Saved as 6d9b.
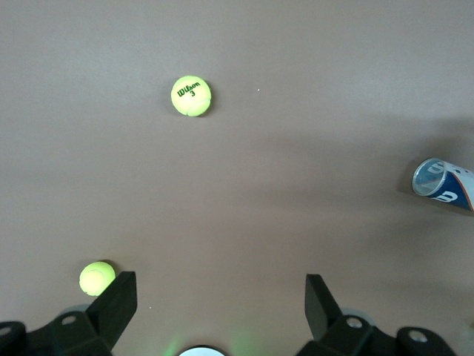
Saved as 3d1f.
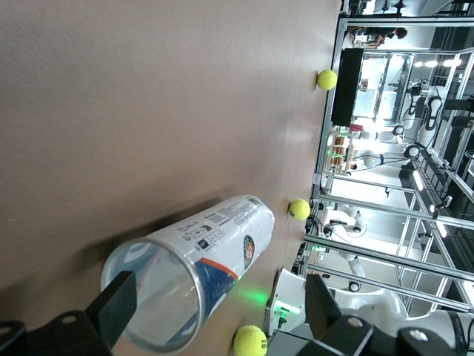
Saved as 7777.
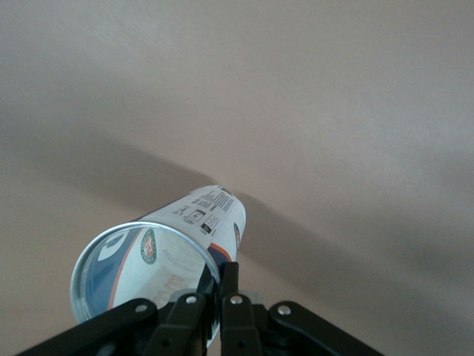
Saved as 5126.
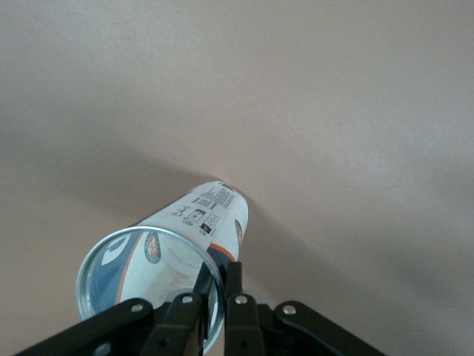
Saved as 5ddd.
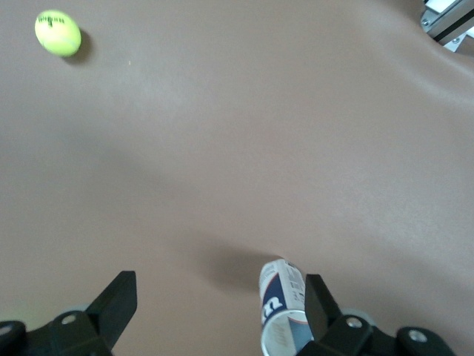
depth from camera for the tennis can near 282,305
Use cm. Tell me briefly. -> The depth is 36.0 centimetres.
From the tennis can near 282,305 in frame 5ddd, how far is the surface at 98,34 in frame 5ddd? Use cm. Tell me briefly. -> 55.8 centimetres
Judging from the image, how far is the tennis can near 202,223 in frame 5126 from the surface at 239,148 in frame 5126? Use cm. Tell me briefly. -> ~17.4 centimetres
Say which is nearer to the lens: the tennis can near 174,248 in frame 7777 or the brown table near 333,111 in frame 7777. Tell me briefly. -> The tennis can, it seems.
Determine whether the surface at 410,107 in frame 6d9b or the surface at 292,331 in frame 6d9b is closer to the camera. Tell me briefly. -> Going with the surface at 410,107 in frame 6d9b.
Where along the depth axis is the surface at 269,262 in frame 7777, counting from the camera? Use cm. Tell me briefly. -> Roughly 38.8 centimetres from the viewpoint.
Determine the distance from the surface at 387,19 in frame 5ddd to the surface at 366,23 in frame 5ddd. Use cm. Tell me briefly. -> Straight line: 3.7 centimetres.
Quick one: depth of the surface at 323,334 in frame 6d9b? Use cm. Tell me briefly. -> The depth is 11.0 centimetres.
